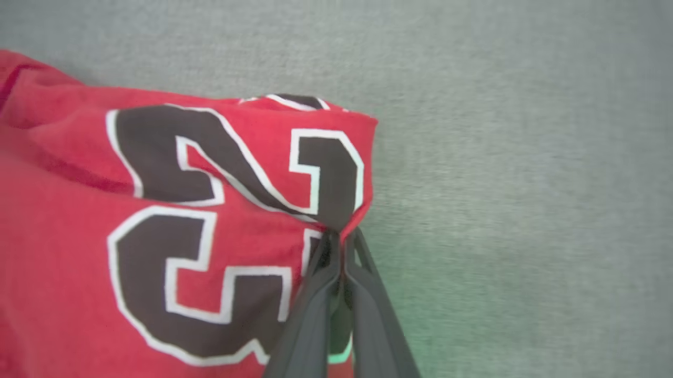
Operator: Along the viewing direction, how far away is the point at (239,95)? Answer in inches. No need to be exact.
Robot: 6 inches or so.
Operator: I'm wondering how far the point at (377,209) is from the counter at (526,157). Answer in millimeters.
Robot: About 82 millimeters apart.
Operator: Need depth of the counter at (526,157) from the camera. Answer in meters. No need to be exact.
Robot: About 0.13 meters from the camera.
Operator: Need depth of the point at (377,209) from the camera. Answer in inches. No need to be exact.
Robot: Somewhere near 5 inches.
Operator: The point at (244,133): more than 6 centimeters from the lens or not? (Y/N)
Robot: Y
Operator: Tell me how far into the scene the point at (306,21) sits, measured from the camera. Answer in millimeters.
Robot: It's 153 millimeters away.
